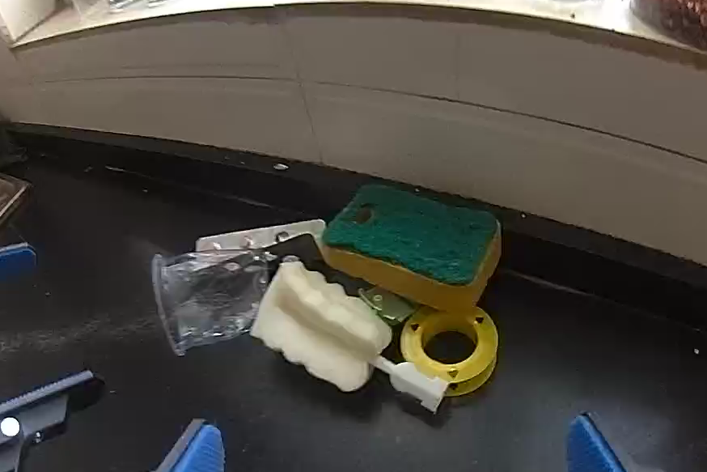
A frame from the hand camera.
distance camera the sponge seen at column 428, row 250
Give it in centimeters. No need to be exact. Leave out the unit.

28

